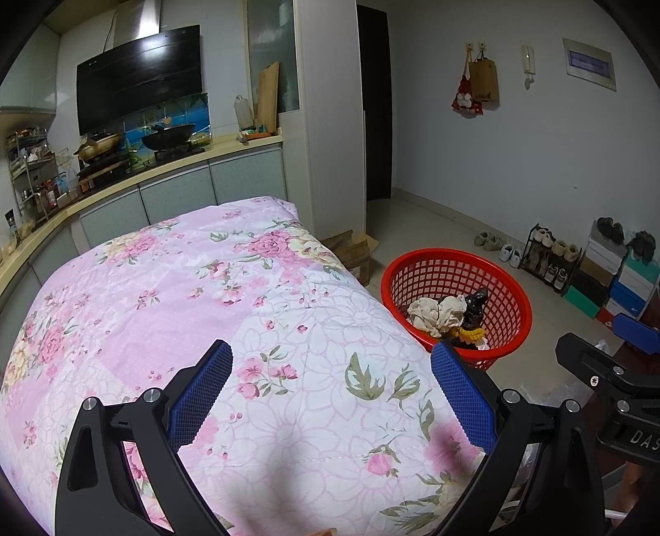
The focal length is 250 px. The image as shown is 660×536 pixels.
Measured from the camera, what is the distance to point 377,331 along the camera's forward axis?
0.224 m

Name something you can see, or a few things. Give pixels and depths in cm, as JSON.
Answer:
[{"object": "kitchen counter", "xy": [174, 164], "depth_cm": 92.4}, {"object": "pink floral cloth", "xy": [186, 288], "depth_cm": 29.4}]

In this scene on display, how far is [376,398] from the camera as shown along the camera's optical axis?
0.172 meters

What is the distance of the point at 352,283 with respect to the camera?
0.946ft

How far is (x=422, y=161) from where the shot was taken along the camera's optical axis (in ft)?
6.779

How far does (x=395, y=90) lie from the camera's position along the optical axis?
6.170 feet

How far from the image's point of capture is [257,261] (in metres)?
0.321

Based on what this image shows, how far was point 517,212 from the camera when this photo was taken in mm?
1473

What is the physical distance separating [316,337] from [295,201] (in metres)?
1.159

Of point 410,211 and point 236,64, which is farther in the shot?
point 410,211

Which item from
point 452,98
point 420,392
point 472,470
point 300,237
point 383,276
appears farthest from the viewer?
point 452,98

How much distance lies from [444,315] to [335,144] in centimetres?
97.0

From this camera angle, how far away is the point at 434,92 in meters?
1.588

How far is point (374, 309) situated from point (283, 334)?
9.2 centimetres

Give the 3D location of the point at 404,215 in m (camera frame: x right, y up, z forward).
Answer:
(0.652, 0.518, 2.129)

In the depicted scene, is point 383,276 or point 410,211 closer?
point 383,276

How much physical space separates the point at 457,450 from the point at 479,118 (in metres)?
2.081

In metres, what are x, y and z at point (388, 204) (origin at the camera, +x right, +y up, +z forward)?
(0.560, 0.662, 2.328)
